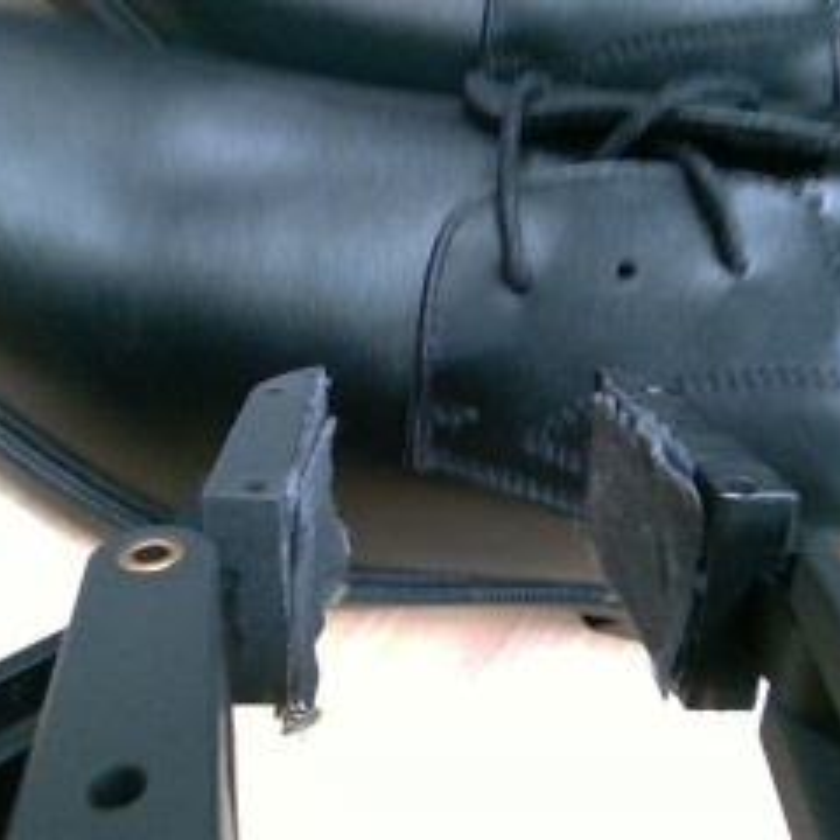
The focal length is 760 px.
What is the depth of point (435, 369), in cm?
13.8
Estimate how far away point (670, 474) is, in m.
0.084
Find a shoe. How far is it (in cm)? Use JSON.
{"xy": [99, 229], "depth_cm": 14.3}
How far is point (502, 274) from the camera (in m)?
0.142
